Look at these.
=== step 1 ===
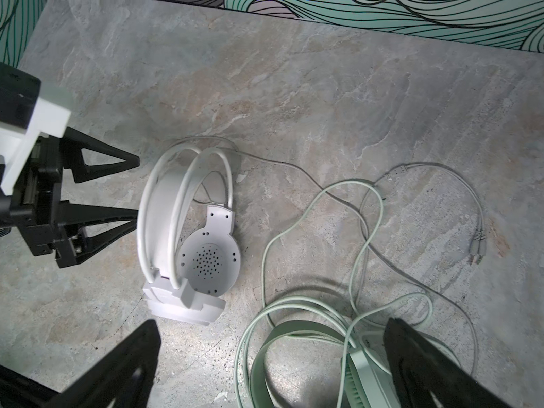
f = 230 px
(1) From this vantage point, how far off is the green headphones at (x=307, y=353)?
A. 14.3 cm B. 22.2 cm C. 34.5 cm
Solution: C
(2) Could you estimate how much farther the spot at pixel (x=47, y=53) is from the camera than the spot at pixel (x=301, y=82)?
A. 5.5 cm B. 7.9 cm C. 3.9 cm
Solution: B
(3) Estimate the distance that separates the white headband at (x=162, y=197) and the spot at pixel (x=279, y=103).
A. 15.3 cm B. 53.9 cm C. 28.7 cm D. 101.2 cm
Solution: C
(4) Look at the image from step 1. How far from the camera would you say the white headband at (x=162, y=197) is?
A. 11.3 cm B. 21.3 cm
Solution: B
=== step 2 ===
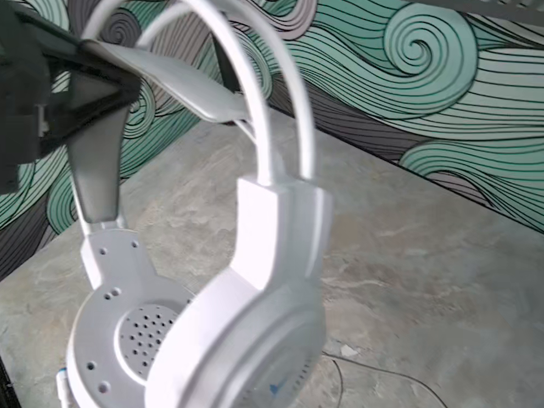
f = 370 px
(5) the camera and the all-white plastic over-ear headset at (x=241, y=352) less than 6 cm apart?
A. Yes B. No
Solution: B
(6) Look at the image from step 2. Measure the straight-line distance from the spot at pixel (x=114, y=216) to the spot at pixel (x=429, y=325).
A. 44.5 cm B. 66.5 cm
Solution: A
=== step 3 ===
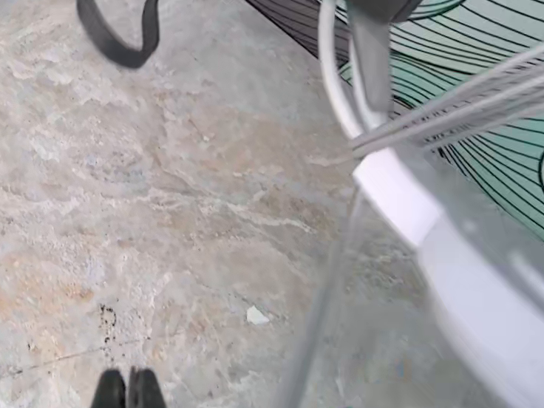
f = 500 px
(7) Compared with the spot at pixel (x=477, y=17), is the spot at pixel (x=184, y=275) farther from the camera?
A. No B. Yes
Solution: A
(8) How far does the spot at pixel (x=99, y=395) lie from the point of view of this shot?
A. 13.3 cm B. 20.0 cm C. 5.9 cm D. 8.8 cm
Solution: D
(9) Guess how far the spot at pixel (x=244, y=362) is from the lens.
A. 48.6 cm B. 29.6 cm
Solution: A
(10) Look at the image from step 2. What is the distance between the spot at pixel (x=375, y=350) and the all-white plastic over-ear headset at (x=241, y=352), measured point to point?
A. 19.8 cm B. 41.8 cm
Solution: B
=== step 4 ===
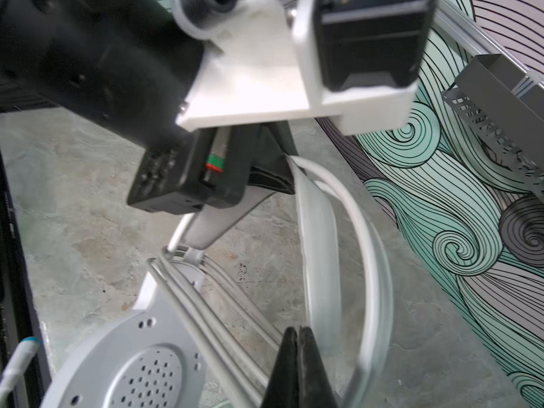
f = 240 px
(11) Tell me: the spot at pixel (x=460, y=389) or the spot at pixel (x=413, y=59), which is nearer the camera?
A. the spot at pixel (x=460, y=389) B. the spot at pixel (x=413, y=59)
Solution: B
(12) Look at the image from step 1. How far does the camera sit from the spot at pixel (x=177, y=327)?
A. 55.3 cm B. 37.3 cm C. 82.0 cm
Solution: B
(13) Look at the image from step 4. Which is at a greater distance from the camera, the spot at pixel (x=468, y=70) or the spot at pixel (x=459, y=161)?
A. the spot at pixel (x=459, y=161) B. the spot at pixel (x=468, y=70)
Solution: A
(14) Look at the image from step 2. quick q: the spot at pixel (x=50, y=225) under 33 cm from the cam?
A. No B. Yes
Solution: A
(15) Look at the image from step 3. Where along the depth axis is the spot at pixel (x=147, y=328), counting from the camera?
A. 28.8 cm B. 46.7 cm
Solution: B
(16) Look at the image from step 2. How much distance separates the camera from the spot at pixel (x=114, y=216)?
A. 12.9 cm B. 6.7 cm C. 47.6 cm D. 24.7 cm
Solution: D
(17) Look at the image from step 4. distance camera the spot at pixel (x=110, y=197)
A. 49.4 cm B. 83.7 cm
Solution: A
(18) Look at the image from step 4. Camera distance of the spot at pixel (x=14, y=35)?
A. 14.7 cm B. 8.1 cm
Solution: B
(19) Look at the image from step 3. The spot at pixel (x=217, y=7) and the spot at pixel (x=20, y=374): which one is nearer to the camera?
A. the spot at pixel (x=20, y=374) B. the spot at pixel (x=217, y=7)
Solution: A
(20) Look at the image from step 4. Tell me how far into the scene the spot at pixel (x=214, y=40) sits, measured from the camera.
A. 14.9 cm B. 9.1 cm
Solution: B
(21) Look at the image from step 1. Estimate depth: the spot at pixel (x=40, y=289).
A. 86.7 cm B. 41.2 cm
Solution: B
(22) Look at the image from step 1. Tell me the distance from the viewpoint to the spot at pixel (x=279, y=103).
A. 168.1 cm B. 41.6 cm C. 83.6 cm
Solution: B
